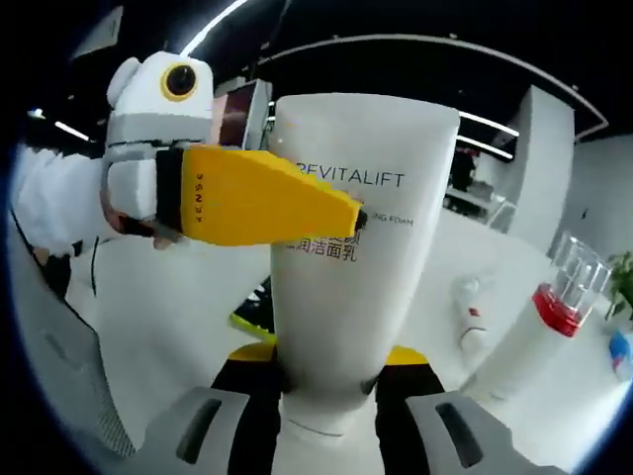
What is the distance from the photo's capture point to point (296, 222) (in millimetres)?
51

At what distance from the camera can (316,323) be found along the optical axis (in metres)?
0.067

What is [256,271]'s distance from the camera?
0.278 metres

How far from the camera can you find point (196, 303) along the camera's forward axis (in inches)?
7.94

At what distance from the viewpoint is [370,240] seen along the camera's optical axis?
57 mm

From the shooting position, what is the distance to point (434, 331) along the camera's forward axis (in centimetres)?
21.4

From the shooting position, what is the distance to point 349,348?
2.67 inches

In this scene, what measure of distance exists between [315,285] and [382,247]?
0.023 metres

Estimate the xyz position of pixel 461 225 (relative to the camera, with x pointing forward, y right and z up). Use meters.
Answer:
(0.706, 0.524, 0.085)

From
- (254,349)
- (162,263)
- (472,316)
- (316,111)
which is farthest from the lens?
(162,263)

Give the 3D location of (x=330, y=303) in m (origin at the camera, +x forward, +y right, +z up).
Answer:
(0.063, 0.001, -0.018)

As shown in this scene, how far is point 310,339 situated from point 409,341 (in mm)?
175

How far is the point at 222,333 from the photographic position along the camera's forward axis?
17.5cm

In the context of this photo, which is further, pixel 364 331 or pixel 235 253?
pixel 235 253

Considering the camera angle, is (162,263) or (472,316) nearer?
(472,316)

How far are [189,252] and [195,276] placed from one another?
7.3 cm

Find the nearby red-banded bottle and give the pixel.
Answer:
[540,331]

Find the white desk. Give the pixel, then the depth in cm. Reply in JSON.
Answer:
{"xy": [177, 328], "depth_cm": 16.3}

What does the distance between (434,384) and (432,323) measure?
0.190m

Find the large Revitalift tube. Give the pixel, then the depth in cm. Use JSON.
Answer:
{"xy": [346, 257], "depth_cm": 5.9}
